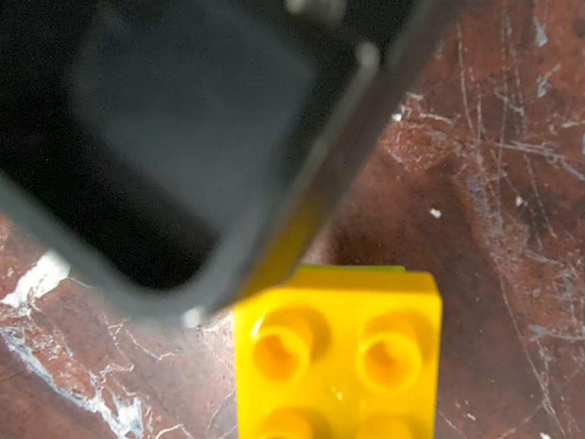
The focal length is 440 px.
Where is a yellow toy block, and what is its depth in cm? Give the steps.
Position in the image: (337, 339)
Edge pixels: (236, 379), (436, 382)
Apparent span = √((436 - 236)² + (382 - 379)²) = 200 px
Actual span ≈ 3.4 cm
Depth = focal length · actual span / apparent span = 440 · 3.4 / 200 = 7.5 cm
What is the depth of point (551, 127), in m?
0.132
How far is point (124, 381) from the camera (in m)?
0.161
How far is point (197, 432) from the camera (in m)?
0.164
